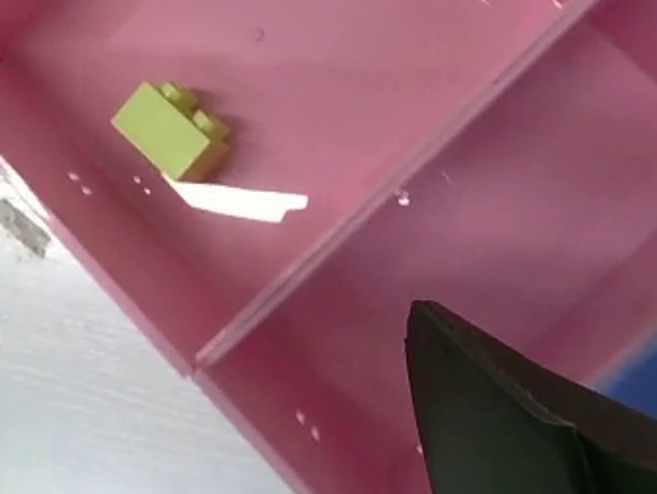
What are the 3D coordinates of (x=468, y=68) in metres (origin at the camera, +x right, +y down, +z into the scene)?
(0.048, -0.063, 0.278)

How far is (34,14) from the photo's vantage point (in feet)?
0.946

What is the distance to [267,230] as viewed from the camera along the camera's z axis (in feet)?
0.943

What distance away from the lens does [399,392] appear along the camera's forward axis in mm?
285

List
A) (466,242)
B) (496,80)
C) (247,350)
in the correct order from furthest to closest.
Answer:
(466,242) > (247,350) > (496,80)

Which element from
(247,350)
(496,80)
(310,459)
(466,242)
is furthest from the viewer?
(466,242)

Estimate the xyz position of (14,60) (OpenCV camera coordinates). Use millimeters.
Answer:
(-124, -74, 292)

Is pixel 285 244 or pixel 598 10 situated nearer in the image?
pixel 598 10

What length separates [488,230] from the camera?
280 millimetres

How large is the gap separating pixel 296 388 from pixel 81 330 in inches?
3.57

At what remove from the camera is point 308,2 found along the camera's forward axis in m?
0.282

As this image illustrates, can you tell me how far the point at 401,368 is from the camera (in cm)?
28.5

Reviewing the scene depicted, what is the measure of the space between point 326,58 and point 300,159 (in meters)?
0.038

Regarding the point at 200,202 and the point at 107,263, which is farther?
the point at 200,202

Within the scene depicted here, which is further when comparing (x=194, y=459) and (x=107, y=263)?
(x=194, y=459)

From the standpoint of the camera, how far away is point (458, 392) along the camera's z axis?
0.388ft

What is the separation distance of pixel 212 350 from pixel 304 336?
72 millimetres

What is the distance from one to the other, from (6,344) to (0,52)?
0.384 ft

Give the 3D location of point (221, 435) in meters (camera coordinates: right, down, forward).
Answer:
(-0.041, 0.071, 0.294)

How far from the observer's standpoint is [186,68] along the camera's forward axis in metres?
0.287

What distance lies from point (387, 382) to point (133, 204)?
11.5cm

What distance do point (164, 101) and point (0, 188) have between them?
91 millimetres

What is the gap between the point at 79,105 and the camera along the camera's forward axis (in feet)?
0.956
